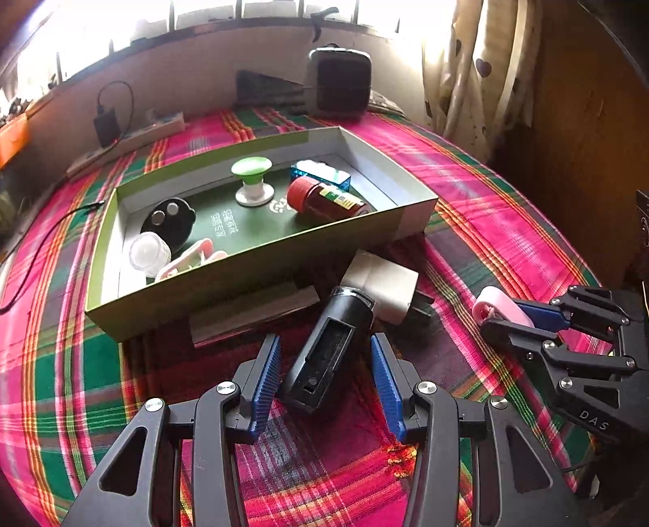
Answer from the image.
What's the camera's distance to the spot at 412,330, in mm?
~138 millimeters
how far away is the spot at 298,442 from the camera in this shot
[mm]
~97 millimeters
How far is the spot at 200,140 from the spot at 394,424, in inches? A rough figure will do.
~16 inches
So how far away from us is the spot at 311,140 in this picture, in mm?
~238 millimeters
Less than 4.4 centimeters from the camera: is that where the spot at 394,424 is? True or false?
False
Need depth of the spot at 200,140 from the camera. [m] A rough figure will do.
~0.30 meters
